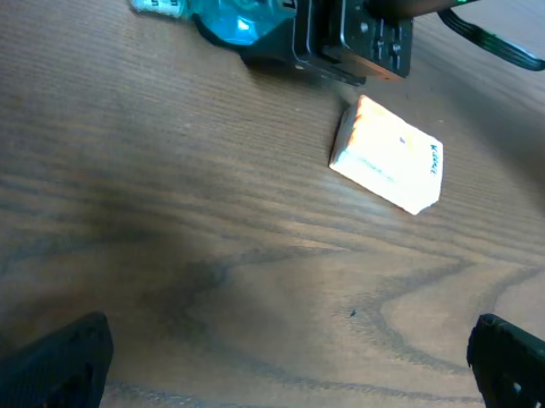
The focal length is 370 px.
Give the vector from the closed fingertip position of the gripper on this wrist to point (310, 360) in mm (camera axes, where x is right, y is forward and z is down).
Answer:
(16, 88, 45)

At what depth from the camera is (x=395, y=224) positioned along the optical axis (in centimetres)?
24.2

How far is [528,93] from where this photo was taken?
1.325 ft

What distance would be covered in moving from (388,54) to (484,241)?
168 millimetres

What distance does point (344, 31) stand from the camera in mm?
164

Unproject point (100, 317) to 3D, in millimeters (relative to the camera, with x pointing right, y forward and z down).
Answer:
(-44, 95, 29)

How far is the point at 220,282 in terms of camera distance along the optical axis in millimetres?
180

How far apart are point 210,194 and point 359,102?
0.119 metres

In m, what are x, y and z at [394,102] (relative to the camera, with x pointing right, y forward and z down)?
(0.099, 0.294, -0.082)

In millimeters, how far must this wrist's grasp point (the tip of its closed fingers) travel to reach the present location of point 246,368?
87

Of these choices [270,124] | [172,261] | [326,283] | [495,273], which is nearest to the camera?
[172,261]

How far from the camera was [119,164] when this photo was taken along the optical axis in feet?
0.602

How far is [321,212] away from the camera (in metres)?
0.222

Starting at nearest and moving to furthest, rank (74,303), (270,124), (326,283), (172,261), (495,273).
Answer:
(74,303)
(172,261)
(326,283)
(270,124)
(495,273)

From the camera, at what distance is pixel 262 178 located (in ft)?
0.702

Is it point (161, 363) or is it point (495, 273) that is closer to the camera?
point (161, 363)

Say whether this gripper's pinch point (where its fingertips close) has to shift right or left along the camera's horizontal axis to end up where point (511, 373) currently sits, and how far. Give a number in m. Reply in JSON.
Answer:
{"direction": "right", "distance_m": 0.046}

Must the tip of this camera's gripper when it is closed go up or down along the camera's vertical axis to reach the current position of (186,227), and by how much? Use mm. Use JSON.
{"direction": "up", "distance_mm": 22}

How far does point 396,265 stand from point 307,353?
0.084 meters

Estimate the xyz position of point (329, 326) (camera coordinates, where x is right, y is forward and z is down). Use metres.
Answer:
(0.031, 0.194, 0.065)

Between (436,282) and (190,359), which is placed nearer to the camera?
(190,359)

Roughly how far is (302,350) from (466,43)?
375 mm

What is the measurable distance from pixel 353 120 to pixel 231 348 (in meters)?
0.154

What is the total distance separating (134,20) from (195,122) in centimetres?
7.5

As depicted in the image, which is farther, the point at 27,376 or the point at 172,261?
the point at 172,261

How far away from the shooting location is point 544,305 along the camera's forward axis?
0.273 metres

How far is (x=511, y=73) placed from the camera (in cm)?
40.7
